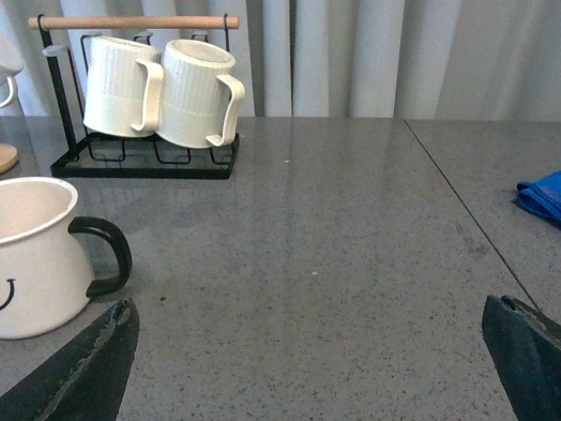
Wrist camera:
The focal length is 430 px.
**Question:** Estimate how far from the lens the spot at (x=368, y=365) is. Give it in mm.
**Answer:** around 271 millimetres

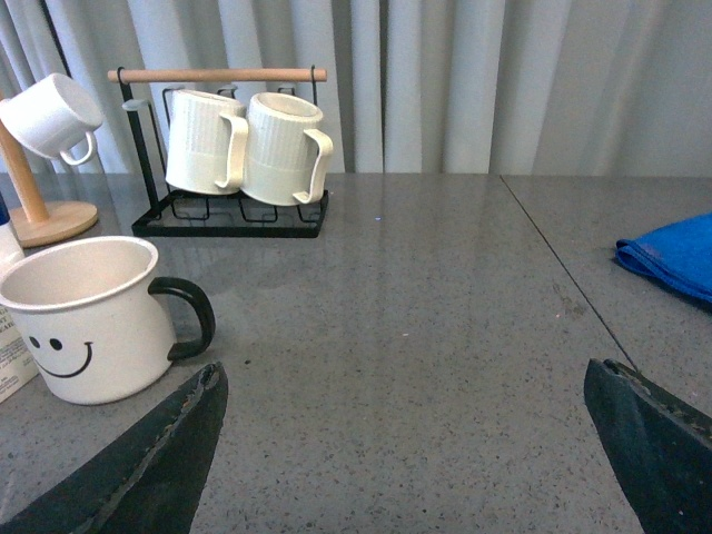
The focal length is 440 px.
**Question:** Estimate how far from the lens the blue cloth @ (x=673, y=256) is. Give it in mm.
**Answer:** around 408 millimetres

